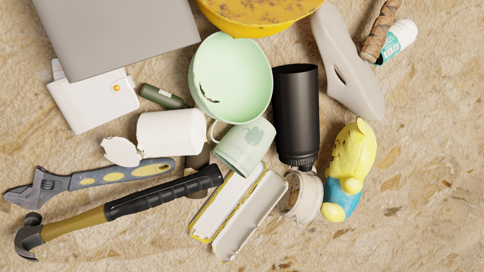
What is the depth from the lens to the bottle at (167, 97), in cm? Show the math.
Opposite edges: (141, 86), (190, 107)
True size parallel to the image plane ≈ 9.1 cm
Size in the image = sqrt((190 - 141)^2 + (107 - 86)^2) = 53 px
Focal length ≈ 350 px
Depth = focal length * true size / size in the image = 350 * 9.1 / 53 = 60.1 cm
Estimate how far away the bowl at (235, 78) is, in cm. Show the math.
Opposite edges: (226, 33), (226, 123)
True size parallel to the image plane ≈ 14.9 cm
Size in the image = 123 - 33 = 90 px
Depth = focal length * true size / size in the image = 350 * 14.9 / 90 = 57.9 cm
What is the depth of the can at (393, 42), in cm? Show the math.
Opposite edges: (405, 18), (381, 64)
True size parallel to the image plane ≈ 10.4 cm
Size in the image = sqrt((405 - 381)^2 + (64 - 18)^2) = 52 px
Depth = focal length * true size / size in the image = 350 * 10.4 / 52 = 70.0 cm
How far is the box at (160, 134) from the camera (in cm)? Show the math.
Opposite edges: (101, 146), (206, 126)
True size parallel to the image plane ≈ 17.5 cm
Size in the image = sqrt((206 - 101)^2 + (146 - 126)^2) = 107 px
Depth = focal length * true size / size in the image = 350 * 17.5 / 107 = 57.2 cm
